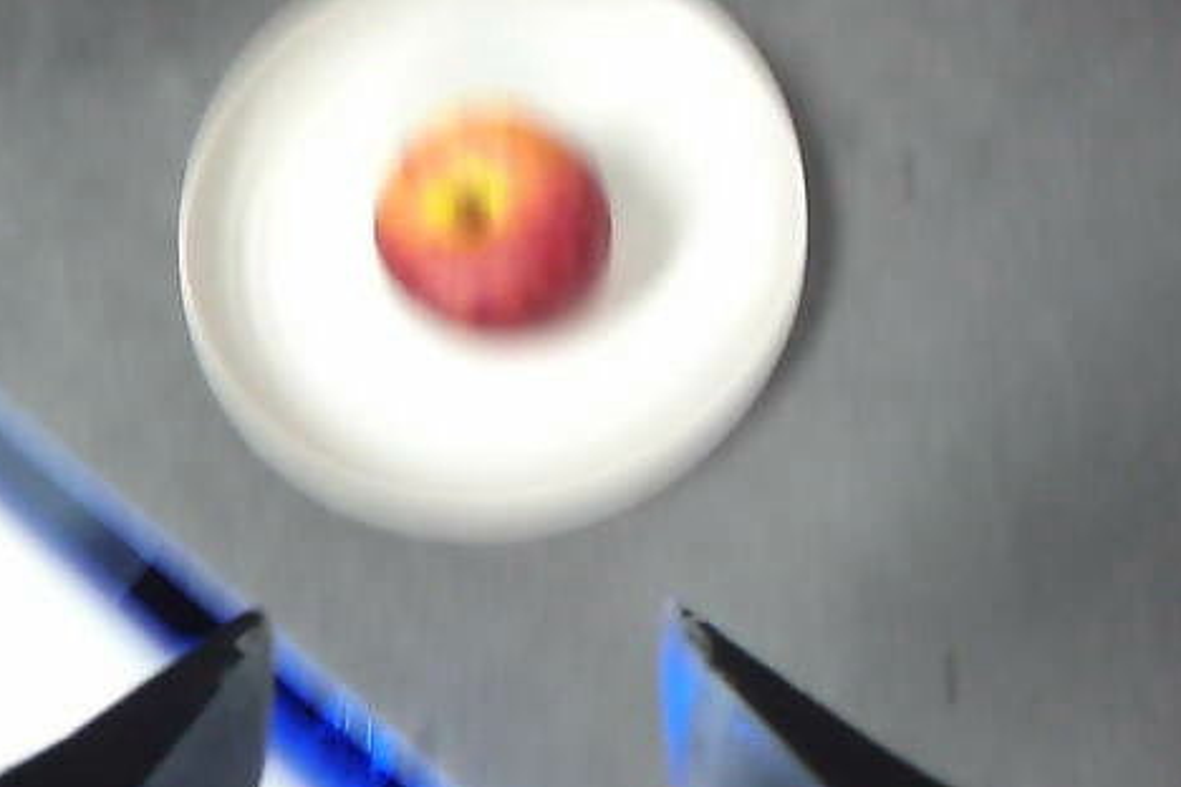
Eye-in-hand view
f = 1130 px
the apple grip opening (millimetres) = 66
